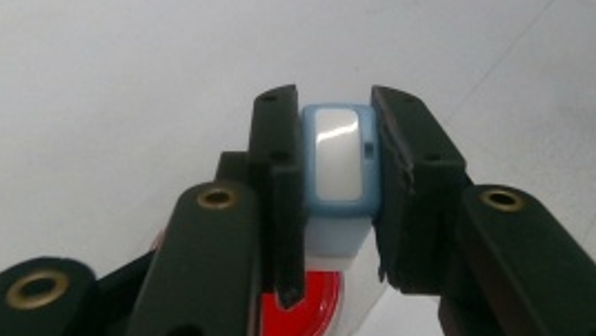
Query: Which of the light-blue box at (339, 168) and the point at (454, 112) is at the greater distance from the camera?
Result: The point at (454, 112).
Query: How far off is the point at (118, 257) from the light-blue box at (339, 168)? A rough figure will do.
Result: 0.14m.
Query: what is distance of the point at (594, 214) to the camera
A rough figure will do.
Result: 0.25m.
Query: Find the depth of the point at (316, 194). A rough figure will do.
Result: 0.10m.
Query: Can you see whether the point at (118, 257) or the point at (314, 221) is farther from the camera?
Result: The point at (118, 257).
Query: Which is the more faraway one, the point at (185, 281) or the point at (241, 81)?
Result: The point at (241, 81).
Query: I want to know how far the point at (454, 112) is from the point at (316, 194). A rough figure will do.
Result: 0.20m.
